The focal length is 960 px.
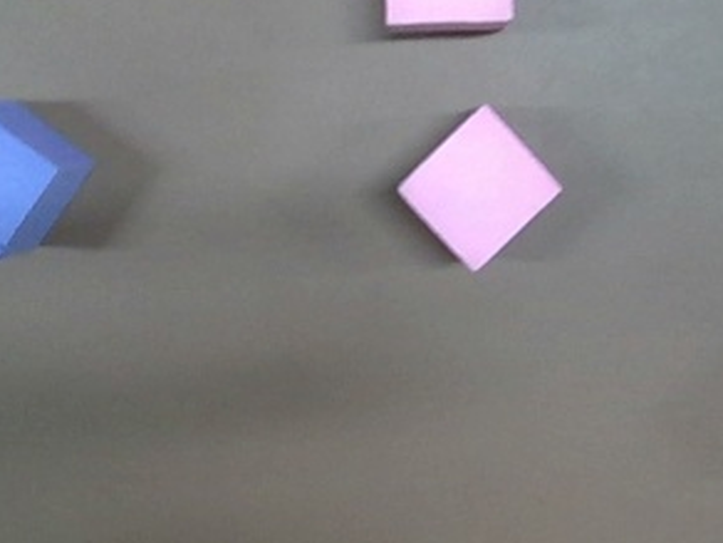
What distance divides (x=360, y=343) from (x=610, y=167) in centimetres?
17.8

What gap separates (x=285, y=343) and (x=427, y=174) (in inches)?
5.75

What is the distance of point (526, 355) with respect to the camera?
0.564 meters

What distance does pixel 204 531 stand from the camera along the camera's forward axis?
1.969 feet

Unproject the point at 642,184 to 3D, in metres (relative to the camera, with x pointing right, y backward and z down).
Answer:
(0.162, -0.542, -0.050)

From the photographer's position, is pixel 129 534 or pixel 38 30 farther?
pixel 129 534

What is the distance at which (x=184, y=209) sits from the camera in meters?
0.567

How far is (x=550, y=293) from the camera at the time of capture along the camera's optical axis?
0.557 meters

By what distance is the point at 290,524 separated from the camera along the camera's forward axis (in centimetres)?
59.4

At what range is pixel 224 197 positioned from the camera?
1.849ft

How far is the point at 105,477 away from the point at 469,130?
311mm

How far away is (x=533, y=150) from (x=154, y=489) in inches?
12.13

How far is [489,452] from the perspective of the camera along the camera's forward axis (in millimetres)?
576

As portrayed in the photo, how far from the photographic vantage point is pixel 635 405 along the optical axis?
564 mm

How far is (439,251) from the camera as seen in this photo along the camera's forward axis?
55.9cm

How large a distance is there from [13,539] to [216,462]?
0.140 m

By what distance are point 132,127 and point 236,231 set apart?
0.273 ft

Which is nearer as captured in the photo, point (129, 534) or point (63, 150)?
point (63, 150)

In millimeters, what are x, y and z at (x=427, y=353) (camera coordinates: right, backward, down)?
(40, -569, 49)

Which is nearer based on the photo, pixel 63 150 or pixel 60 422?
pixel 63 150

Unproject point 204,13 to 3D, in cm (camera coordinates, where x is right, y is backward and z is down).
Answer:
(-8.7, -54.8, -14.4)
